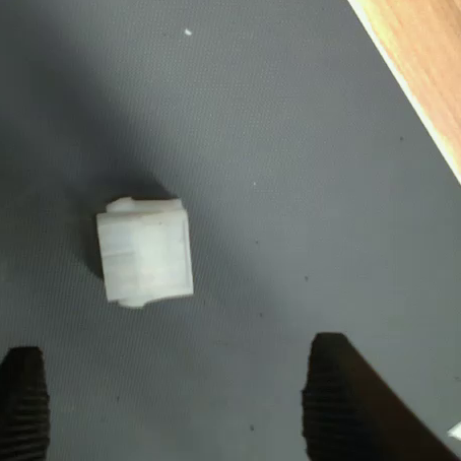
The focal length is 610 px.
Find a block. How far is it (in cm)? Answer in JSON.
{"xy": [146, 250], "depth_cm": 16.3}
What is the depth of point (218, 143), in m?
0.17
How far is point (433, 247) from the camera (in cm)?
18.5
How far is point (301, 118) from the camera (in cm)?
16.7
